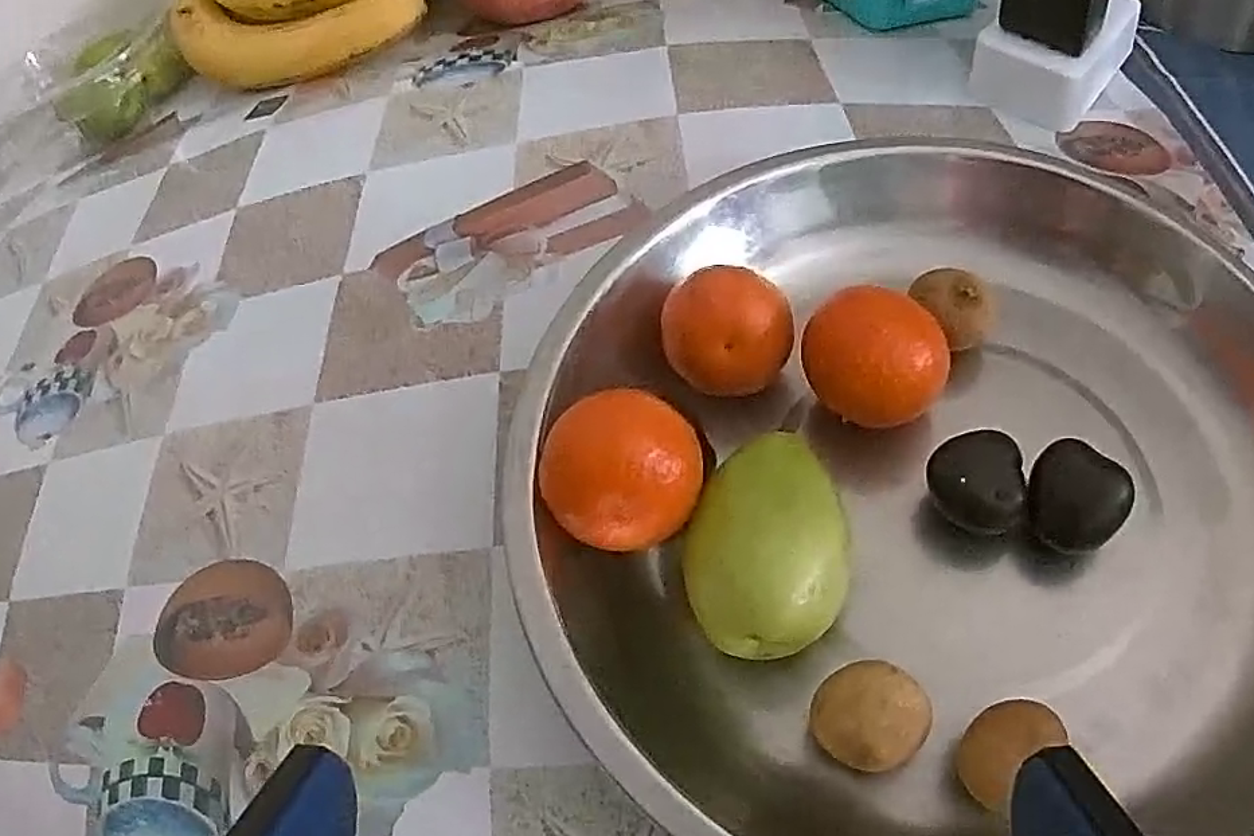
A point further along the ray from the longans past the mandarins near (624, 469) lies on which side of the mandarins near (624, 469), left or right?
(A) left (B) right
A

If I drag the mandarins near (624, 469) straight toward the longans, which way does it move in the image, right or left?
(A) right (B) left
A

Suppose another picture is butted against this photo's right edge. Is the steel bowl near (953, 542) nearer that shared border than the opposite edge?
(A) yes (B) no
A

